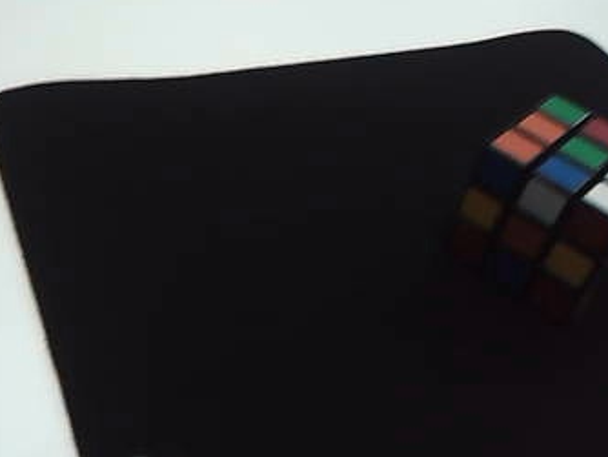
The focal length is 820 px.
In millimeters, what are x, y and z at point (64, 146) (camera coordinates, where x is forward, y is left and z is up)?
(362, 107, 37)

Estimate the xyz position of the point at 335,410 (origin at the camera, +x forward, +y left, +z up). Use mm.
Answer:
(292, -11, -62)

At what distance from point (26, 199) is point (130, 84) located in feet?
0.314

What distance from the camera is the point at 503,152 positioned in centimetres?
32.1

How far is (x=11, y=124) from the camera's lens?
36.6 centimetres

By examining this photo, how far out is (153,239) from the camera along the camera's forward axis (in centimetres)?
33.2

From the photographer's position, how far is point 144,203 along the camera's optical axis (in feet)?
1.136

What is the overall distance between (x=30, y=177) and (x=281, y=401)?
14.6cm

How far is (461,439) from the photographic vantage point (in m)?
0.294

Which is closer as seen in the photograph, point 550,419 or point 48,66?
point 550,419

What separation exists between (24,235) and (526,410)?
0.654 feet

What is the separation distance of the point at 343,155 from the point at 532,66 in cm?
15.7

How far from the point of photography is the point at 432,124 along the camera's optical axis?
42.6cm

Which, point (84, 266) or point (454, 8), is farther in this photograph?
point (454, 8)

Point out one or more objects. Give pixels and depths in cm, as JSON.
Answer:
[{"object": "cube", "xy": [563, 203], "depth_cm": 31.4}]

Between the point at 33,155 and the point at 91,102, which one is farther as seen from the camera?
the point at 91,102

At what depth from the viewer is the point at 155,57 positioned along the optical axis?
428 mm

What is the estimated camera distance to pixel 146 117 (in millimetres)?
387
